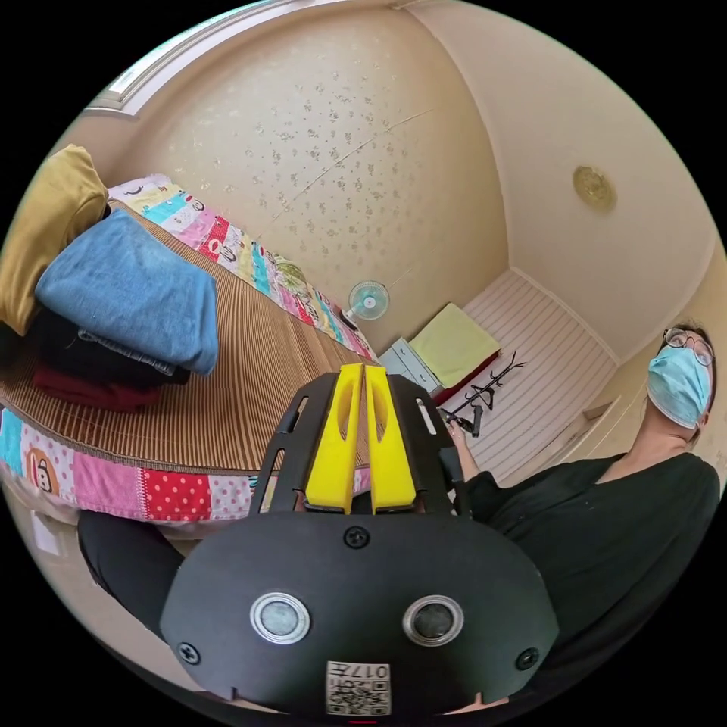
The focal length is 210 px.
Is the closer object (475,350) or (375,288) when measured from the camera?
(375,288)

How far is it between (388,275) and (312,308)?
1.295 metres

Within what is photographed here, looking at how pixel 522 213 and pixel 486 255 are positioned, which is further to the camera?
pixel 486 255

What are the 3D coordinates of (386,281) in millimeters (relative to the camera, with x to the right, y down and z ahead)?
(261, -1156, 2581)

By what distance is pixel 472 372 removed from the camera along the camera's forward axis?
3.032 metres

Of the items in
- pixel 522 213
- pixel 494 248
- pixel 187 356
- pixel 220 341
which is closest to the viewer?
pixel 187 356

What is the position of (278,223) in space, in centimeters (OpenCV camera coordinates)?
(-79.2, -134.0, 155.5)

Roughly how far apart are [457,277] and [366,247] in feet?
5.686

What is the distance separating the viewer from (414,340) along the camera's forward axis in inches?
138.24

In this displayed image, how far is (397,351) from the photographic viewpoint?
134.50 inches

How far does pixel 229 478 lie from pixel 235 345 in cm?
46.8

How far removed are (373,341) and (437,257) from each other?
1.550 metres

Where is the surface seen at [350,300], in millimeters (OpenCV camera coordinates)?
(-177, -797, 2298)

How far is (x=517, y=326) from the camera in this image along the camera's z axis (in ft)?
10.120

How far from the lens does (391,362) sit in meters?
3.381

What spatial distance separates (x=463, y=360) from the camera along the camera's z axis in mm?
3047

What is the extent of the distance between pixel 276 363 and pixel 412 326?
2.983 meters

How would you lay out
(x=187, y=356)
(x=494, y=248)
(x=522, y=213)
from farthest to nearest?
(x=494, y=248), (x=522, y=213), (x=187, y=356)

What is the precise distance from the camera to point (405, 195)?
1797 mm

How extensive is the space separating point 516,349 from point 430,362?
4.987 ft

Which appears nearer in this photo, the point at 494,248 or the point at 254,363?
the point at 254,363

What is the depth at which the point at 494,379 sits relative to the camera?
2.989 meters

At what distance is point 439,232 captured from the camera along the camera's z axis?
2.317 meters
